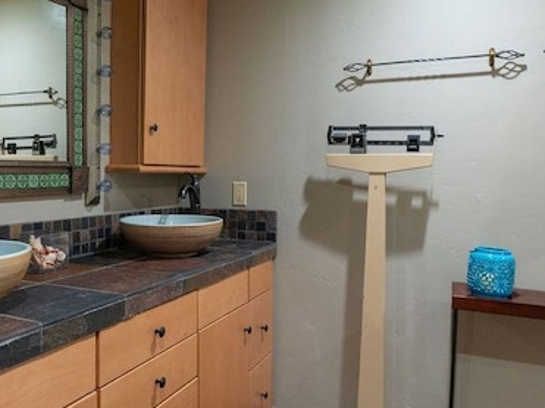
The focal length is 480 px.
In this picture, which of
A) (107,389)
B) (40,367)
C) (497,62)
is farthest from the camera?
(497,62)

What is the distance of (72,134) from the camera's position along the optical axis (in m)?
1.73

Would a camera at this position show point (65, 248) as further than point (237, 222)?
No

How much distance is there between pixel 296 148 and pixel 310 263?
54cm

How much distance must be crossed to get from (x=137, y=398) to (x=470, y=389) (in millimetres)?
1428

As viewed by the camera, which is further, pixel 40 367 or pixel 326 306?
pixel 326 306

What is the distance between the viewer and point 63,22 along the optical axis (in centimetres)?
167

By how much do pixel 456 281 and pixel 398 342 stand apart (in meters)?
0.36

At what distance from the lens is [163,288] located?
4.56 feet

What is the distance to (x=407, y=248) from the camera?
2129 millimetres

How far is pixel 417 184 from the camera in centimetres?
211

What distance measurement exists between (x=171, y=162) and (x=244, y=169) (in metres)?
0.42

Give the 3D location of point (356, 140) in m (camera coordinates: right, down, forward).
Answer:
(0.34, -0.27, 2.07)

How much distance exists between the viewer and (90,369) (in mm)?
1103

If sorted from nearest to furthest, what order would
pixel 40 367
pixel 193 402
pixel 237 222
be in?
pixel 40 367, pixel 193 402, pixel 237 222

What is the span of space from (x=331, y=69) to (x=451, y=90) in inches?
19.8

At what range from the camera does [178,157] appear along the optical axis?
2.14 meters

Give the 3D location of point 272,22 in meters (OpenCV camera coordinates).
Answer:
(-0.01, -0.86, 2.28)

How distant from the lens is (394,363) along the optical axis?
2169 mm

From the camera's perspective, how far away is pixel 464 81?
6.65ft

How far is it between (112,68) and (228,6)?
754 millimetres

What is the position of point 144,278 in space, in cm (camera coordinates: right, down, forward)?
(-40, 23, 145)

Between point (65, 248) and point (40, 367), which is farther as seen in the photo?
point (65, 248)
